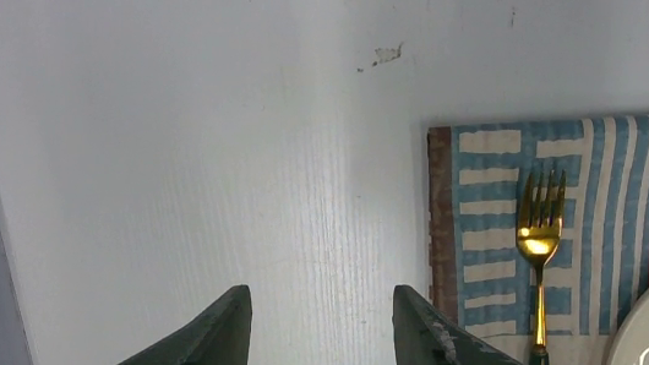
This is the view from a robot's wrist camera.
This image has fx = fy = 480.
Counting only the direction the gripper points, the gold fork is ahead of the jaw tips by ninety millimetres.
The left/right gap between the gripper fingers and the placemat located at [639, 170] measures one hundred sixty-nine millimetres to the right.
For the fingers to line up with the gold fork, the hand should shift one hundred twenty-two millimetres to the right.
